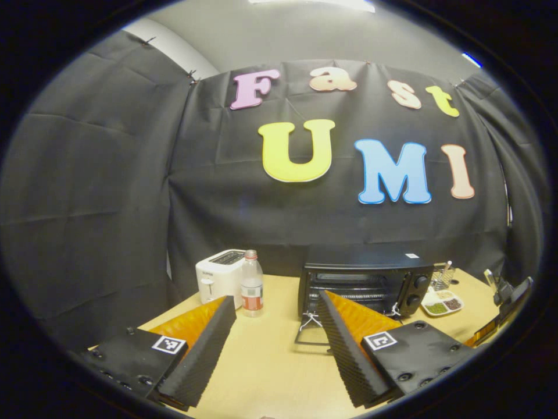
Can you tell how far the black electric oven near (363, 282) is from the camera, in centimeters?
53.4 cm
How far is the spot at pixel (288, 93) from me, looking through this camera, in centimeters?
83.3 cm
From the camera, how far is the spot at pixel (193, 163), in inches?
34.3 in
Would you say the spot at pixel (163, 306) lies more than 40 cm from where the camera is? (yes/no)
yes
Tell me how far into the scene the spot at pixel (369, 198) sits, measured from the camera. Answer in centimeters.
71.2 cm
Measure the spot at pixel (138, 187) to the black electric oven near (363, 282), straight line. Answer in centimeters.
101.7 cm
